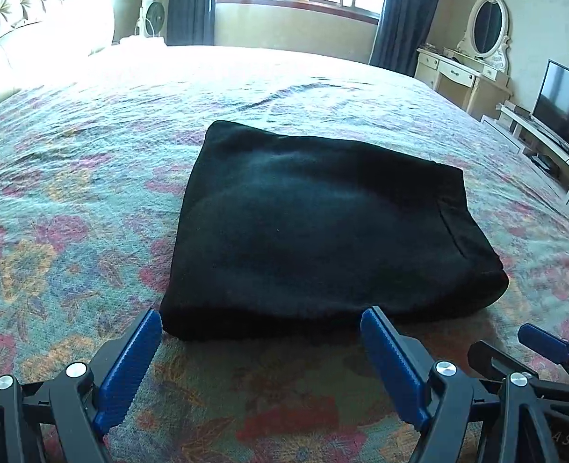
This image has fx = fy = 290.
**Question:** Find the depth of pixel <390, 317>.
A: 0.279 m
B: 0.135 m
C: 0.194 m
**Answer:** C

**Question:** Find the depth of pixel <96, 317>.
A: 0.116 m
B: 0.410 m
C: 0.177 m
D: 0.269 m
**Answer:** C

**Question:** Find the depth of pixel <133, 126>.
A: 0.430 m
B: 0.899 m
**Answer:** A

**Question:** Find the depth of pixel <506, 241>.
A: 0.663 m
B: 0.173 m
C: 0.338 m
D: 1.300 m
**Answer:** C

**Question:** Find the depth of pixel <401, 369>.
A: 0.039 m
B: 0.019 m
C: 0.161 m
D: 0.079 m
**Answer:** D

